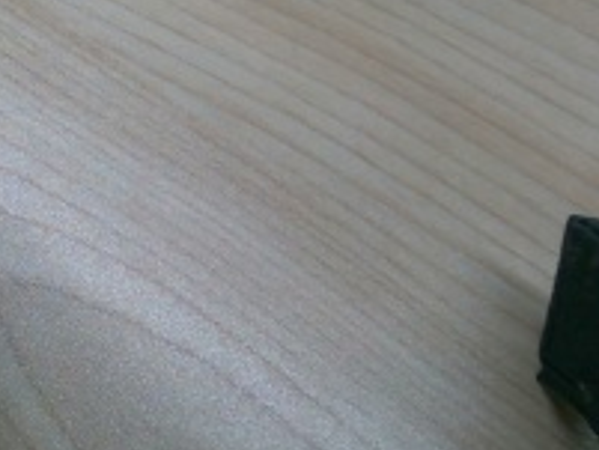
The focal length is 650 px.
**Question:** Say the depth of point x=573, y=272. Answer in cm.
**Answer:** Roughly 8.5 cm.

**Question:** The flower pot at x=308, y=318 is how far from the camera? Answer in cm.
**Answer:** I can't tell, because I don't see any flower pot.

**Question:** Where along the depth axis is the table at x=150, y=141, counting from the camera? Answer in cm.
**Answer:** Roughly 11.1 cm.

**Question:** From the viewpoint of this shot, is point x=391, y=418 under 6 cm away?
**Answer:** No.

